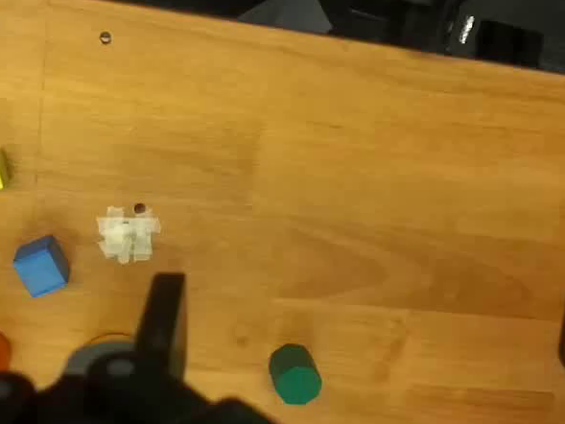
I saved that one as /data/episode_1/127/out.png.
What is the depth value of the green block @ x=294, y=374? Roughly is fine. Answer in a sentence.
The z-distance from the camera to the green block @ x=294, y=374 is 23 inches.
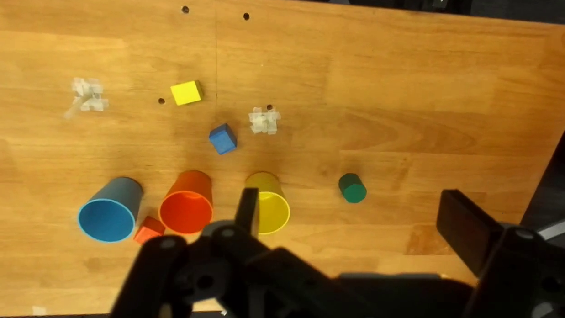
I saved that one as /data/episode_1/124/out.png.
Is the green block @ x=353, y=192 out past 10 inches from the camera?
Yep
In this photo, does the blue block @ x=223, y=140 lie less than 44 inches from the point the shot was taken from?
Yep
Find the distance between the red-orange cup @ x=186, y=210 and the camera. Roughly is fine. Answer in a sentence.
Seen from the camera, the red-orange cup @ x=186, y=210 lies at a depth of 21 inches.
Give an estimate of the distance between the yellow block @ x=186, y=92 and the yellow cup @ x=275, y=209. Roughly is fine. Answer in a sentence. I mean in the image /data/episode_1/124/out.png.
The actual distance between the yellow block @ x=186, y=92 and the yellow cup @ x=275, y=209 is close to 9 inches.
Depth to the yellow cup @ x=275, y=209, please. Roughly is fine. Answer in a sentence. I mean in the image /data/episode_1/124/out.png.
The distance from the camera to the yellow cup @ x=275, y=209 comes out to 21 inches.
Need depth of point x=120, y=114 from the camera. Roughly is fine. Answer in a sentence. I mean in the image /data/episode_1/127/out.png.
Point x=120, y=114 lies at roughly 20 inches from the camera.
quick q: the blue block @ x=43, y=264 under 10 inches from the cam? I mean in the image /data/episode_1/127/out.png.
Nope
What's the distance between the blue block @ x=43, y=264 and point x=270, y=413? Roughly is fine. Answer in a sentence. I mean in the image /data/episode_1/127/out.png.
A straight line from the blue block @ x=43, y=264 to point x=270, y=413 would be 10 inches long.
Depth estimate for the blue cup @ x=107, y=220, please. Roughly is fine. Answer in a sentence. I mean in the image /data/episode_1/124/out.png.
The depth of the blue cup @ x=107, y=220 is 20 inches.
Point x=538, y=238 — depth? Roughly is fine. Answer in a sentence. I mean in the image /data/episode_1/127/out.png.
The range from the camera to point x=538, y=238 is 25 inches.
